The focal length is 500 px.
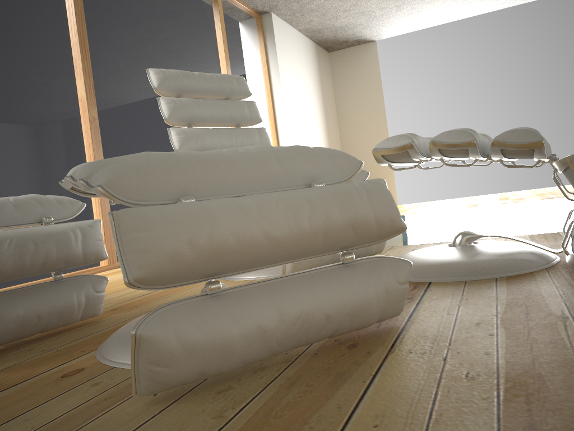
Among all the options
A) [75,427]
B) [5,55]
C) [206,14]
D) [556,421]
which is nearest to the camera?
[556,421]

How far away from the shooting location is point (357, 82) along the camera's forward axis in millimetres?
7479

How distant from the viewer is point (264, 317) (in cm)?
81

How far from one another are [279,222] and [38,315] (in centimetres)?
81

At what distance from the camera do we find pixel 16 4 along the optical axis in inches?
107

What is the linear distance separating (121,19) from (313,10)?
2912 millimetres

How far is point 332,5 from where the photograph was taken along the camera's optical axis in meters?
5.74

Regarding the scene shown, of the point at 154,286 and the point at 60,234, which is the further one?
the point at 60,234

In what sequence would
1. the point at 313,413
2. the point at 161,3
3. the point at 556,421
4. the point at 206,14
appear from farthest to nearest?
the point at 206,14 → the point at 161,3 → the point at 313,413 → the point at 556,421

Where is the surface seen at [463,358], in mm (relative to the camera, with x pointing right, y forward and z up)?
(274, 774, -246)

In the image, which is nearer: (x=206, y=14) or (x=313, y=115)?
(x=206, y=14)

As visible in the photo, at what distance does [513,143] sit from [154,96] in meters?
3.02

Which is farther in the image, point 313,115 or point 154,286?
point 313,115

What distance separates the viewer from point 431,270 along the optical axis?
4.70ft

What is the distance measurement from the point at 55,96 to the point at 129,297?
1.60 metres

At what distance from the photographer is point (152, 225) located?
74 centimetres

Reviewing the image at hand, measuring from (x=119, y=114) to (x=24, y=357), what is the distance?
2474mm

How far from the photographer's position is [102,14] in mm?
3343

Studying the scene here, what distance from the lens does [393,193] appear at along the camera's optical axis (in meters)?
7.36

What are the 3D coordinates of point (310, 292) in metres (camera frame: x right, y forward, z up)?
(0.04, 0.87, -0.16)

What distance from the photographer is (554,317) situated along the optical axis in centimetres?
92

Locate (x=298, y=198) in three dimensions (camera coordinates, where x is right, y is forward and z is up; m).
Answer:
(0.02, 0.88, 0.00)

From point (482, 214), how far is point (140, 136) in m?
2.50
